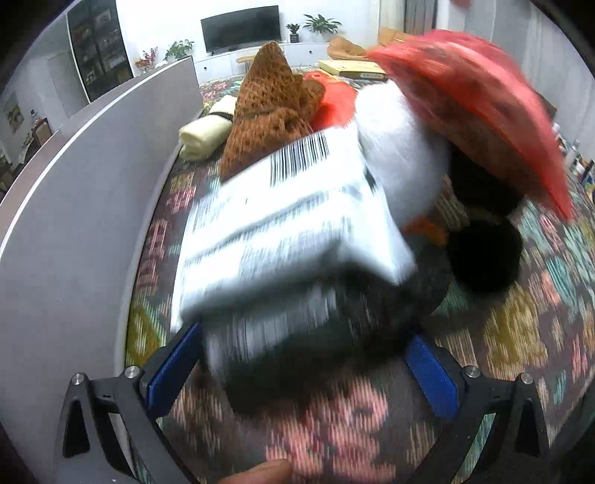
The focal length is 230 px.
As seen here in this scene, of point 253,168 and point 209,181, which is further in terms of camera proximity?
point 209,181

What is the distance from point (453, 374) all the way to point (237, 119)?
18.7 centimetres

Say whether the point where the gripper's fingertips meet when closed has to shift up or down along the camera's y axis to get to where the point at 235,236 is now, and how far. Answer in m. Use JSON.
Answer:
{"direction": "up", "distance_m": 0.043}

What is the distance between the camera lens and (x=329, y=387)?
0.096m

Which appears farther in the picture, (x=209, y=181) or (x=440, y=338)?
(x=209, y=181)

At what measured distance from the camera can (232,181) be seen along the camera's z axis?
0.122 metres

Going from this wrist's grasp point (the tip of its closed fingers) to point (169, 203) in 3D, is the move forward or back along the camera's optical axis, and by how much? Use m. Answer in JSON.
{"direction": "forward", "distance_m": 0.039}

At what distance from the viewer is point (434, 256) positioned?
0.092 m

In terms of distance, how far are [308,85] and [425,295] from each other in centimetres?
15.8

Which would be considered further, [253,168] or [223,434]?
[253,168]

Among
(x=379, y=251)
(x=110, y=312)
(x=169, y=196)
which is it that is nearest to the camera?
(x=379, y=251)

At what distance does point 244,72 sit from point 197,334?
9.164 ft

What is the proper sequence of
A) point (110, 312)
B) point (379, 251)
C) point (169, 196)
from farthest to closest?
point (169, 196) > point (110, 312) > point (379, 251)

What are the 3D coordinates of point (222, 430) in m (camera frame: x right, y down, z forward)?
(-0.039, 0.086, 0.084)

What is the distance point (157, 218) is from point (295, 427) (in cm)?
17.7

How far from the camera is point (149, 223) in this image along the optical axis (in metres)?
0.154

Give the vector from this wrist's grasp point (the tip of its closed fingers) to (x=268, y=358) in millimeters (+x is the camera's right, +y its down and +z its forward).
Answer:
(-12, 4, -49)

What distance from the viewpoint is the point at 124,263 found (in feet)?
0.389

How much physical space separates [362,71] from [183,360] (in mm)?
521

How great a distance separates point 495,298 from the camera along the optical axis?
113 mm

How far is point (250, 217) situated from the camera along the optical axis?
99 mm

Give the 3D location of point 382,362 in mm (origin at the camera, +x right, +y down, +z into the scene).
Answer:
(41, 54, 102)

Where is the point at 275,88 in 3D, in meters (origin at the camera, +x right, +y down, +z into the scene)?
(-0.017, -0.113, 0.125)

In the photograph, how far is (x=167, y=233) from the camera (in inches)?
5.96

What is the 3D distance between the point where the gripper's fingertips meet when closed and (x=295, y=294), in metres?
0.052

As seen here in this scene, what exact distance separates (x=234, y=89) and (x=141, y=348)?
1.423ft

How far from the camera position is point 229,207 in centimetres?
11.2
